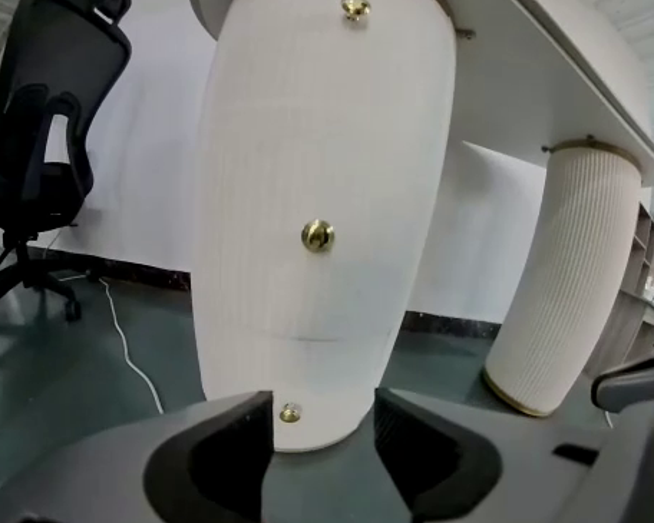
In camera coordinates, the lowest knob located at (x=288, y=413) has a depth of 22.9 cm.
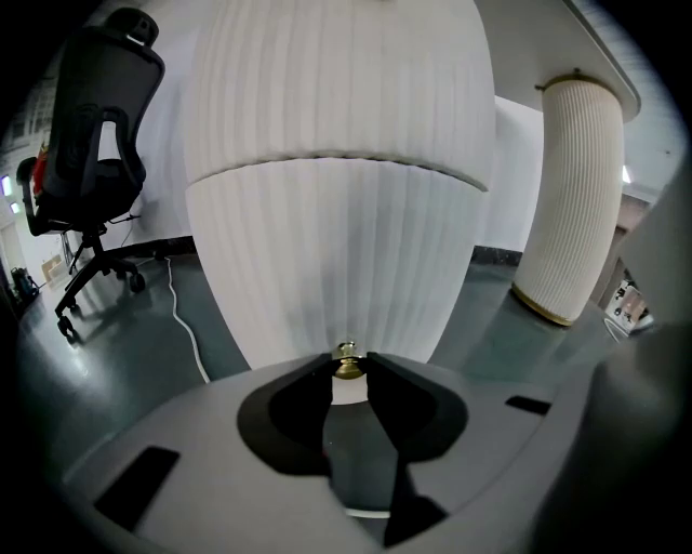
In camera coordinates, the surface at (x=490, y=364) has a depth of 22.8 cm.
